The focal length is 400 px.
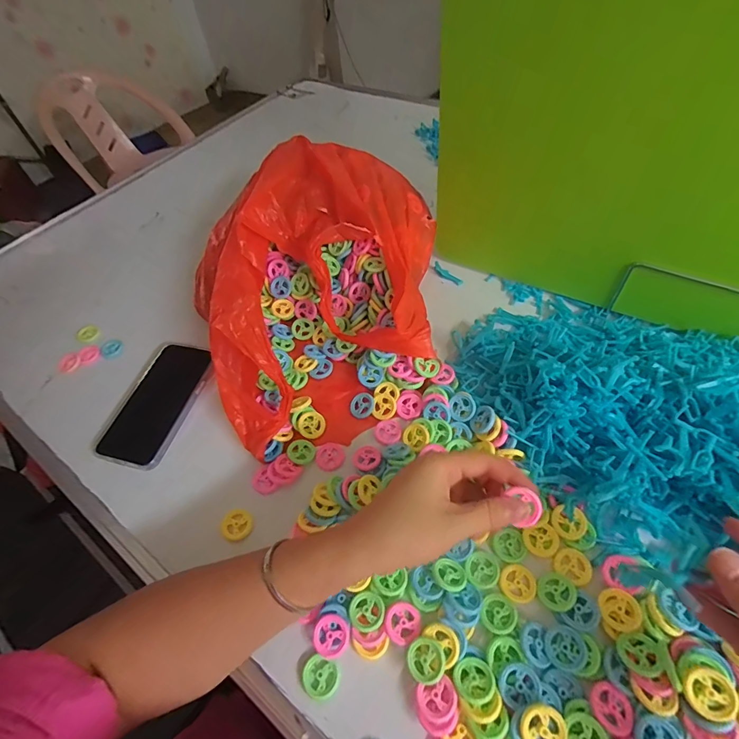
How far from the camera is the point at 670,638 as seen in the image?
30.0 centimetres

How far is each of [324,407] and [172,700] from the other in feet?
0.914

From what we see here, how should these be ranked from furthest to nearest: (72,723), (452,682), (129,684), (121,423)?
1. (121,423)
2. (452,682)
3. (129,684)
4. (72,723)

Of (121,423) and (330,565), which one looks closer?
(330,565)

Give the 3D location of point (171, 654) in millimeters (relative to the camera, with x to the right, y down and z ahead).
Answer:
(-134, 193, 269)

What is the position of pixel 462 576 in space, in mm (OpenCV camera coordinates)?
(80, 178, 340)

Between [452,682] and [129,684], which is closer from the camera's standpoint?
[129,684]

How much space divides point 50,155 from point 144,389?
166.7 cm

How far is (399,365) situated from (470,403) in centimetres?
8.9

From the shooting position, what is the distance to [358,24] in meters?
1.611

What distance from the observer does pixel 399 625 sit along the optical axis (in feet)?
1.051

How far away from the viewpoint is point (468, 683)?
0.295 metres

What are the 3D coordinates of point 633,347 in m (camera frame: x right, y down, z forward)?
(0.294, -0.025, 0.442)

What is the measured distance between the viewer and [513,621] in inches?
12.49

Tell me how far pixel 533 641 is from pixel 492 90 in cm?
55.7

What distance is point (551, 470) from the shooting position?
1.240 ft

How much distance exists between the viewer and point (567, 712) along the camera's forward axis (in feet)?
0.926

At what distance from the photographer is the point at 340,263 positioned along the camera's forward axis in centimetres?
52.6

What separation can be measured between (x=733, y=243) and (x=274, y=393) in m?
0.602

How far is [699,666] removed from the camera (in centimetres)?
27.6

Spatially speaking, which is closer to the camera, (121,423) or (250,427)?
(250,427)

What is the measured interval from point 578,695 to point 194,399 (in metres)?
0.458

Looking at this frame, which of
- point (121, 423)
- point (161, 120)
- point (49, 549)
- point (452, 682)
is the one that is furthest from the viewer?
point (161, 120)
